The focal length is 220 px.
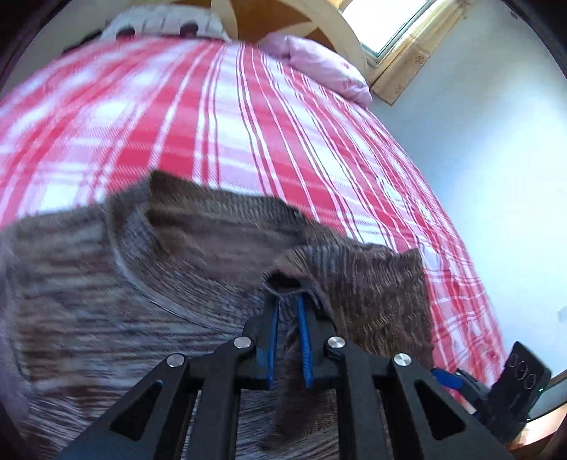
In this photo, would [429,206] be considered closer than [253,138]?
No

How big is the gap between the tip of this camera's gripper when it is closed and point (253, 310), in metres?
0.024

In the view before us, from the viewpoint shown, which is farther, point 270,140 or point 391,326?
point 270,140

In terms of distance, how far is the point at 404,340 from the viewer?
0.177 m

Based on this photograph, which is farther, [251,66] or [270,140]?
[251,66]

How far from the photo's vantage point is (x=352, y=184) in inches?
12.69

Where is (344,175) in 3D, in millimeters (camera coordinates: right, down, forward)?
(95, -108, 327)

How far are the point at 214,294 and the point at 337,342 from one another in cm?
8.5

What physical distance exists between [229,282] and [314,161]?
23.4 centimetres

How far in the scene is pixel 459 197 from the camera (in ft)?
3.904

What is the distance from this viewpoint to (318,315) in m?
0.100

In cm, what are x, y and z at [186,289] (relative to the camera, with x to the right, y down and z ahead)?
(-6.0, 2.8, 12.2)

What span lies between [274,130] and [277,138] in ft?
0.077

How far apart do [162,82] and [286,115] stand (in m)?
0.241

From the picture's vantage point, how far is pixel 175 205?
13.7cm

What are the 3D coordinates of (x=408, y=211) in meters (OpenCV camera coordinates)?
(0.252, -0.065, 0.392)

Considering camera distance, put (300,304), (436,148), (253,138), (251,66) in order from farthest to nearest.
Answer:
(436,148) → (251,66) → (253,138) → (300,304)

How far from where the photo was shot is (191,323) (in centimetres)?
11.4

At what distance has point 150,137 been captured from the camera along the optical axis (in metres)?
0.171

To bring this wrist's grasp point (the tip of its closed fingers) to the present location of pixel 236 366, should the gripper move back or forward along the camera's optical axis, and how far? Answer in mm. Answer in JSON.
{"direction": "back", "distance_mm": 65}

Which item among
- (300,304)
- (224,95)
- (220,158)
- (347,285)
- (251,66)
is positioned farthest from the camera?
(251,66)

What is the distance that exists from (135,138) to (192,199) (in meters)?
0.108

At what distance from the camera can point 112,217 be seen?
10.3cm

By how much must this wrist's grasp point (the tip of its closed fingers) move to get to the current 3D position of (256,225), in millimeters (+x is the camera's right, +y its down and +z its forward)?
(-23, -49, 40)

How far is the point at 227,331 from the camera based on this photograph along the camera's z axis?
123 millimetres

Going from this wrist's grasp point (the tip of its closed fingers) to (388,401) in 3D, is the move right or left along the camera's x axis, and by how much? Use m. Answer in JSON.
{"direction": "right", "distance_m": 0.036}

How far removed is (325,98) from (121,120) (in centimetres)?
65.7
